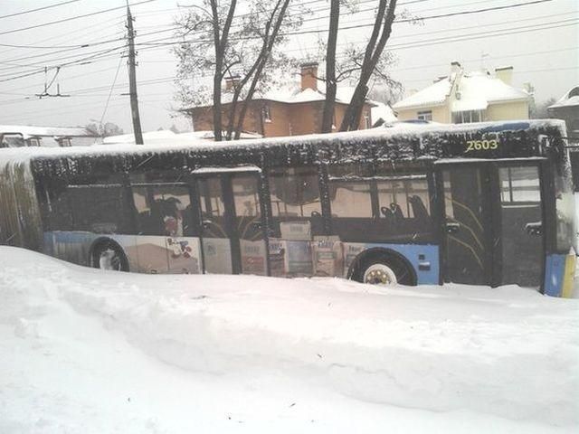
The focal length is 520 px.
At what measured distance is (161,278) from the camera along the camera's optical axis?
354 inches

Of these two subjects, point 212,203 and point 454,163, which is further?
point 212,203

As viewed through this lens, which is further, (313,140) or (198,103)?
(198,103)

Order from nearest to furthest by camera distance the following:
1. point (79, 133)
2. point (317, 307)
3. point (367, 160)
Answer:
point (317, 307) → point (367, 160) → point (79, 133)

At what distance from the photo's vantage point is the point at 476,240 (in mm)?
7566

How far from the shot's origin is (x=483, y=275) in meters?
7.59

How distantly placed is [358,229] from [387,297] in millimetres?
1518

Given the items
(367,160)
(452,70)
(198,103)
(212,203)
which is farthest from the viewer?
(452,70)

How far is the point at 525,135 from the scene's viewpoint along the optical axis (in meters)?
7.16

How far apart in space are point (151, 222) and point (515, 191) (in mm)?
6804

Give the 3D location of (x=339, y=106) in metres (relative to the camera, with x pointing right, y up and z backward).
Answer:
(4.19, 9.24, -43.34)

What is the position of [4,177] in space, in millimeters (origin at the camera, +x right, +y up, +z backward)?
(-6878, 951, -12570)

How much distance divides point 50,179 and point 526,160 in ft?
32.6

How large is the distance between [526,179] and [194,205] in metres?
5.77

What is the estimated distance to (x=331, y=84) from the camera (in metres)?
15.8

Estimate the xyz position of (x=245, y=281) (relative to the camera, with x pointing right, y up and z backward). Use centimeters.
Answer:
(-68, -100, -807)

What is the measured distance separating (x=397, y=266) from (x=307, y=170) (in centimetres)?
217

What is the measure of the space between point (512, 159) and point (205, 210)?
5394 mm

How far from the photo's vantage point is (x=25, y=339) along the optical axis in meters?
6.29

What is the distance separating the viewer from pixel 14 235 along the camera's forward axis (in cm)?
1274

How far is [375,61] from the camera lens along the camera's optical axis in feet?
49.8

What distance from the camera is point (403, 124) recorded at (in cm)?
962
